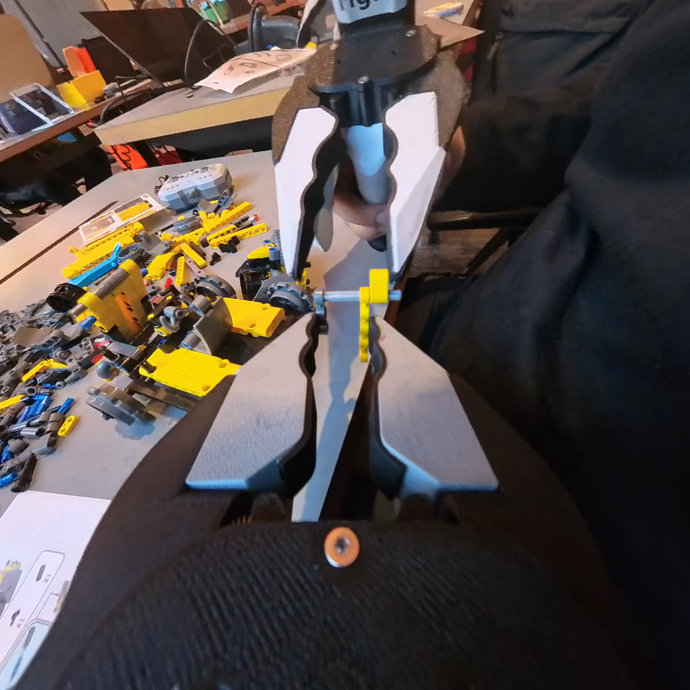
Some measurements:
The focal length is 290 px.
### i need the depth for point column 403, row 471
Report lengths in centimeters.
6.8cm.

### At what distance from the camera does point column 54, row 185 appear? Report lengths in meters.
1.770m.

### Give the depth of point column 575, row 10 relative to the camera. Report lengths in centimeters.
56.5cm.

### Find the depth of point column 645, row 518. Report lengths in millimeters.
89mm.

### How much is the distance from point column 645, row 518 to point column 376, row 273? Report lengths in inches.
4.8in.

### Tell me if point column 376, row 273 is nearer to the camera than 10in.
Yes.

